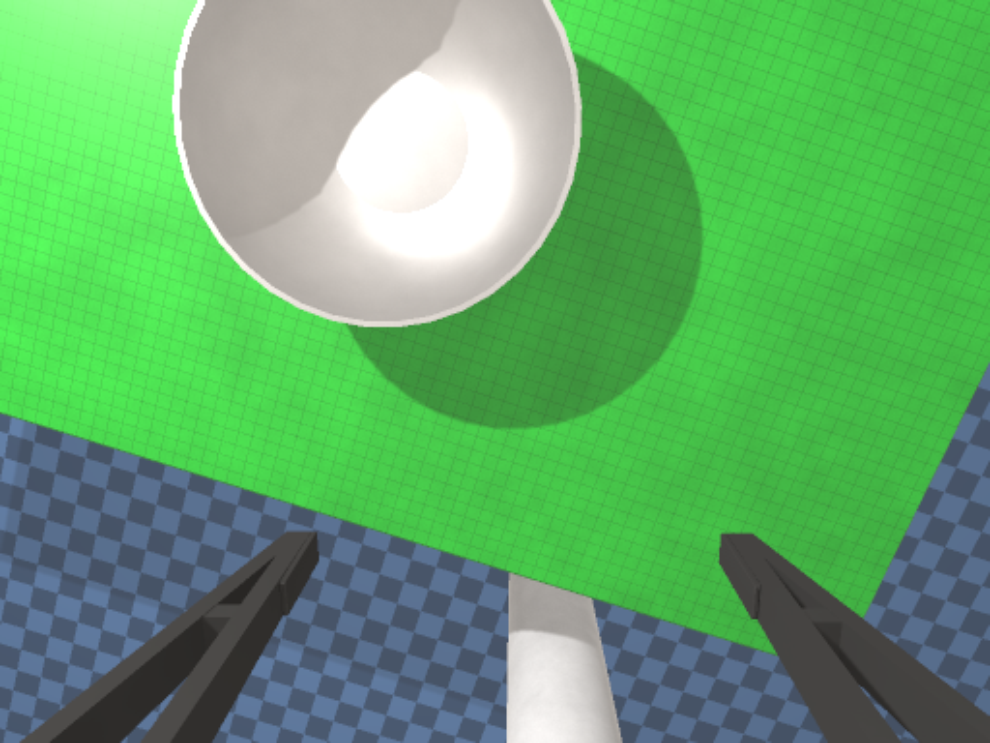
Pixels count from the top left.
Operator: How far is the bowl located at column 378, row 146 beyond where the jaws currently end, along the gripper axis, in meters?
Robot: 0.288 m more.
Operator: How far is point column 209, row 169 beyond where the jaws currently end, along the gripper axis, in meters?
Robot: 0.237 m more.
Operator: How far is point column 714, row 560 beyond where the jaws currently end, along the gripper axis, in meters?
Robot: 0.286 m more.
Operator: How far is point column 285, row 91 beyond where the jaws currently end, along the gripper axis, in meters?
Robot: 0.277 m more.
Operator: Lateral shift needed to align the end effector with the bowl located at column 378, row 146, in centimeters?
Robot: Roughly 8.1 cm left for the bowl located at column 378, row 146.
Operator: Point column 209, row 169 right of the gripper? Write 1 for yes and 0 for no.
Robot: 0
